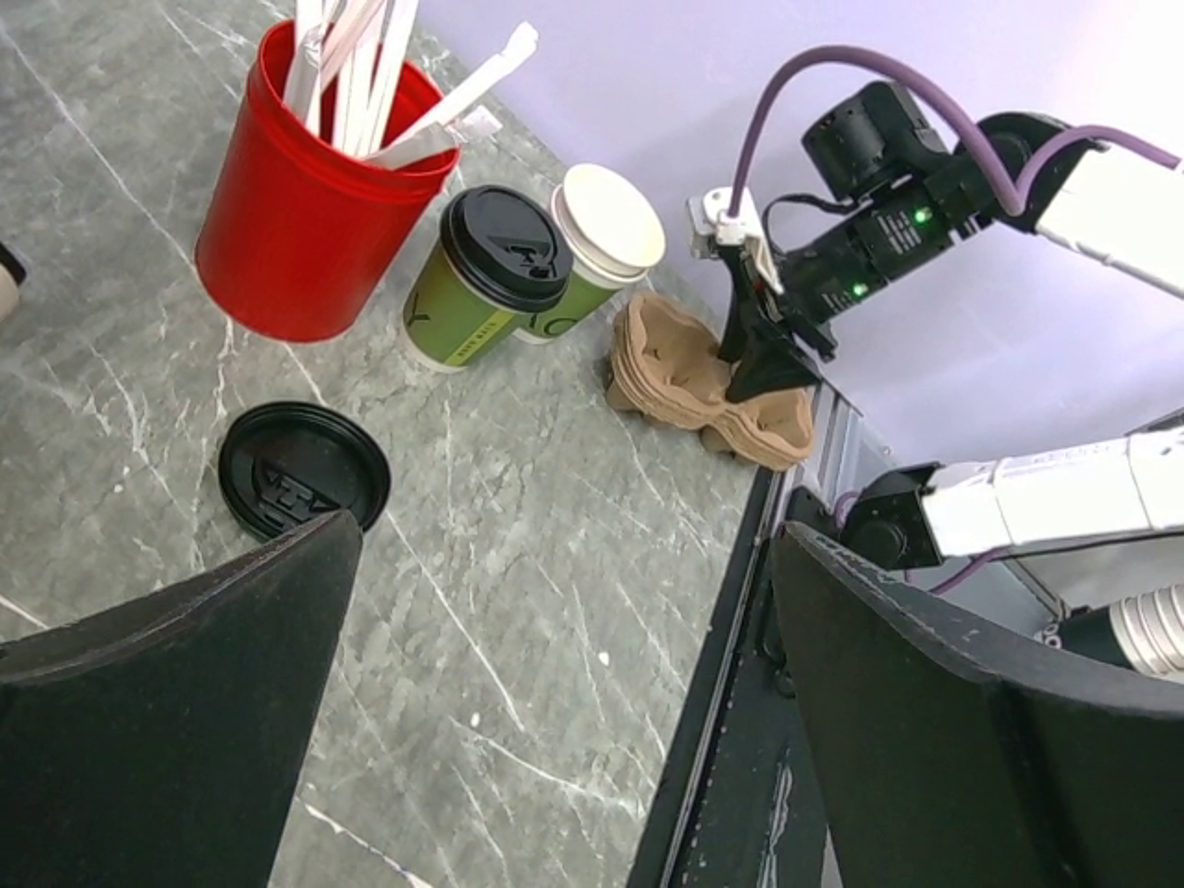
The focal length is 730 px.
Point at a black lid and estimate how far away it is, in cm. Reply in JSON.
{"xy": [298, 463], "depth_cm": 41.1}
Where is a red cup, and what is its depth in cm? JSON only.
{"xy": [306, 226], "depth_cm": 38.0}
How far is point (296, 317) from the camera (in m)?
0.441
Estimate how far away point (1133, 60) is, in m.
0.579
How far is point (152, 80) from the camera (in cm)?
48.6
